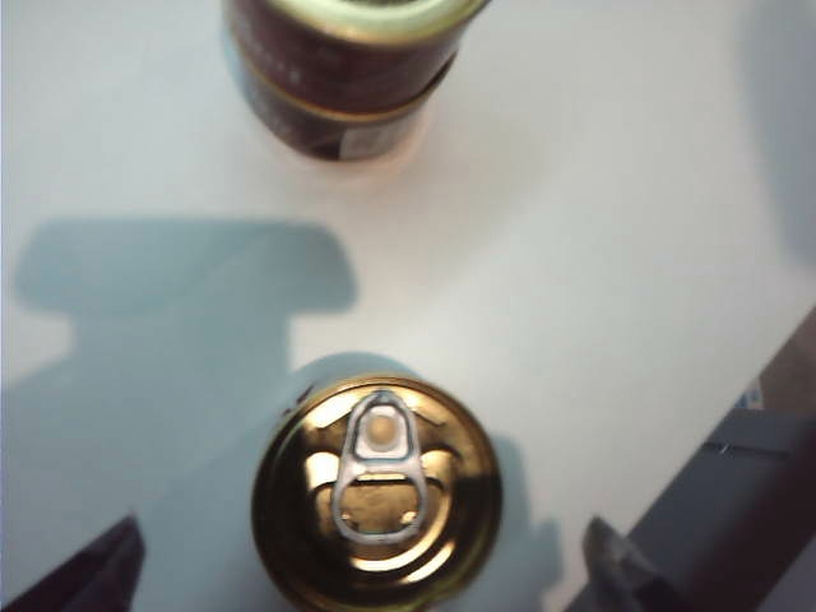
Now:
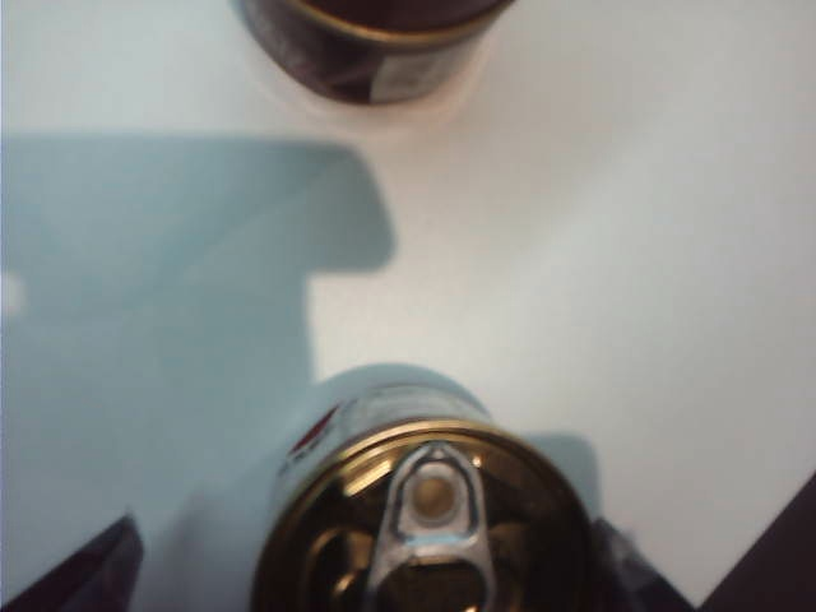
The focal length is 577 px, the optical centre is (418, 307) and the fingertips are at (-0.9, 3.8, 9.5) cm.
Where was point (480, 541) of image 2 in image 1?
[414, 461]
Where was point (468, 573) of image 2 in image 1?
[408, 485]
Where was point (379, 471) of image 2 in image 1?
[342, 411]
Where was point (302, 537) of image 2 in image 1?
[288, 458]
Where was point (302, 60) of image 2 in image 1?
[290, 130]
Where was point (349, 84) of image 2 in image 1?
[325, 146]
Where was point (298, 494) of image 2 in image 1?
[285, 426]
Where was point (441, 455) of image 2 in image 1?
[386, 400]
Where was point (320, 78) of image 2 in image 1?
[303, 142]
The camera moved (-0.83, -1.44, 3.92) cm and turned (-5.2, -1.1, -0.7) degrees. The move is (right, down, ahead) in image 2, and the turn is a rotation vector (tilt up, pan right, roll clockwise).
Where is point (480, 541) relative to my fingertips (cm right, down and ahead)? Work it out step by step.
In image 1: (414, 461)
Lens distortion: small
With the camera's turn undone = (414, 461) rotated by (5.2, 1.1, 0.7) degrees = (424, 406)
Shift in y = 406 - 541 = -135 px
Pixels from centre = 406 - 307 = 99 px
Depth = (focal length × move down - pixels from centre × move ahead) / shift = (577 × (-1.44) - 99 × 3.92) / (-135) = (-830.88 - 388.08) / (-135) = -1218.96 / (-135) = 9.0 cm
Right of the camera = (x - centre x) × depth / focal length = (480 - 418) × 9.0 / 577 = 1.0 cm
Down from the camera = (y - centre y) × depth / focal length = (541 - 307) × 9.0 / 577 = 3.6 cm
Offset = (right, down, depth) - fingertips = (1.0, 3.6, 9.0) - (-0.9, 3.8, 9.5) = (1.9, -0.2, -0.5) cm
Between the fingers? yes
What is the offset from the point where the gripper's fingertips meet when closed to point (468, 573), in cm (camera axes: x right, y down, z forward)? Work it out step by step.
In image 1: (408, 485)
Lens distortion: small
With the camera's turn undone = (408, 485) rotated by (5.2, 1.1, 0.7) degrees = (417, 429)
Shift in y = 429 - 573 = -144 px
Pixels from centre = 429 - 307 = 122 px
Depth = (focal length × move down - pixels from centre × move ahead) / shift = (577 × (-1.44) - 122 × 3.92) / (-144) = (-830.88 - 478.24) / (-144) = -1309.12 / (-144) = 9.1 cm
Right of the camera = (x - centre x) × depth / focal length = (468 - 418) × 9.1 / 577 = 0.8 cm
Down from the camera = (y - centre y) × depth / focal length = (573 - 307) × 9.1 / 577 = 4.2 cm
Offset = (right, down, depth) - fingertips = (0.8, 4.2, 9.1) - (-0.9, 3.8, 9.5) = (1.7, 0.4, -0.4) cm
Between the fingers? yes
